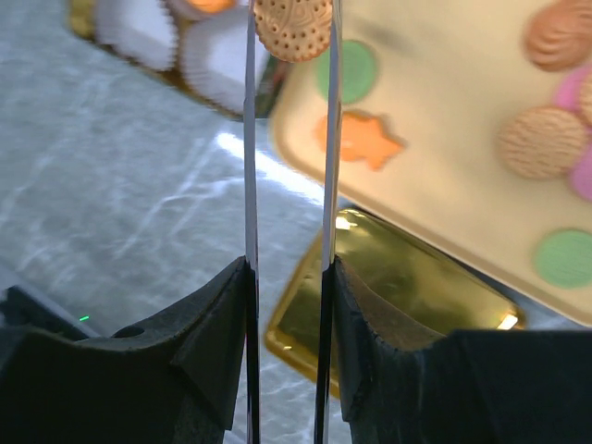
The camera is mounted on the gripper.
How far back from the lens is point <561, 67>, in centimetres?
23
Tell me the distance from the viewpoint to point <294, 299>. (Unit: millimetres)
347
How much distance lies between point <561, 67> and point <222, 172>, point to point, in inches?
10
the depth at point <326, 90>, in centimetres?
28
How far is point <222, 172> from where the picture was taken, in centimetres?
33
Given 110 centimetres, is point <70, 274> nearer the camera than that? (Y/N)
Y.
